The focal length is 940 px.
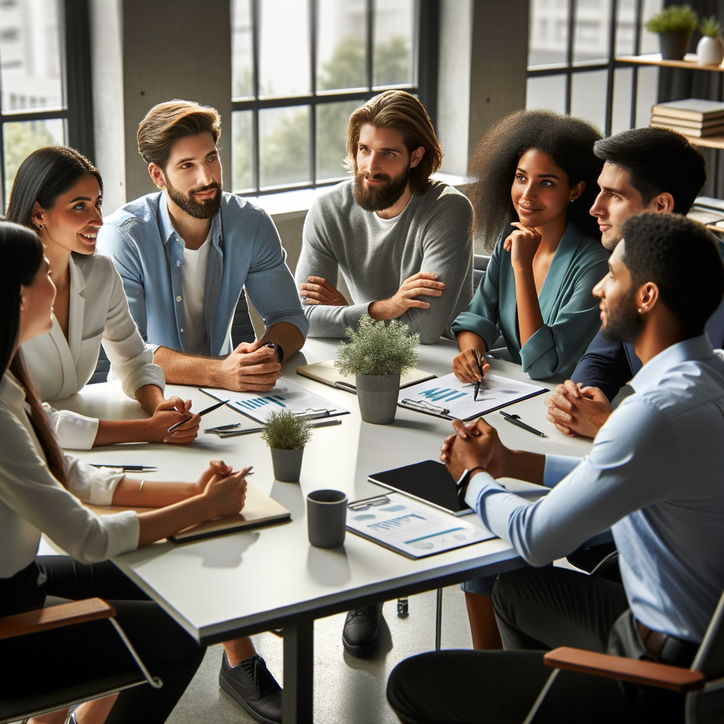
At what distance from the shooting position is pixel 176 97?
13.5ft

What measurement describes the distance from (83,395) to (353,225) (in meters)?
1.28

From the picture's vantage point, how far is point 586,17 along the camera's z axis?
5965mm

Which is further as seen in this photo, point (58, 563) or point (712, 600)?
point (58, 563)

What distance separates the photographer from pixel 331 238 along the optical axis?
11.0 feet

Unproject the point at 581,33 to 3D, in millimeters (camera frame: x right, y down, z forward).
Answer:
(1394, -2085, 5961)

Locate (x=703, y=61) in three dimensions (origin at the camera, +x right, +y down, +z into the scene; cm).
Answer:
(196, -172, 539)

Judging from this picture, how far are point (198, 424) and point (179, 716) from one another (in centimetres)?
81

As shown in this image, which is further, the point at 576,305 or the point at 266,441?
the point at 576,305

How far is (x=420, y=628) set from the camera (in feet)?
9.26

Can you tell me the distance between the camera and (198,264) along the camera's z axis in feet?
9.93

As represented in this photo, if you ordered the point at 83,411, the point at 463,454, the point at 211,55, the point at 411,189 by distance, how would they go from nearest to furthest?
the point at 463,454 → the point at 83,411 → the point at 411,189 → the point at 211,55

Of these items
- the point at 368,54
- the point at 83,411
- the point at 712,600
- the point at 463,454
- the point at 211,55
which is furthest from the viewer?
the point at 368,54

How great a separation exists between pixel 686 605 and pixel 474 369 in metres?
1.12

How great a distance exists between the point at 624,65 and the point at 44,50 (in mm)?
3878

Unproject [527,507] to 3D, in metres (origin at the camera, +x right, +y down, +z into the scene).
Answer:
(0.29, 0.25, 1.64)

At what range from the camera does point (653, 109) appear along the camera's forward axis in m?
5.48

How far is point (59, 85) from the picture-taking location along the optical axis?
4.07 meters

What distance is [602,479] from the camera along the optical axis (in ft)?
4.95

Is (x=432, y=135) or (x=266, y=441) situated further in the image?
(x=432, y=135)

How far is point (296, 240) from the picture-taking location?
473 centimetres

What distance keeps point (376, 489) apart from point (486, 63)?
3.87 metres

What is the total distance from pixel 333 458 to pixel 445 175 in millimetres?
3626
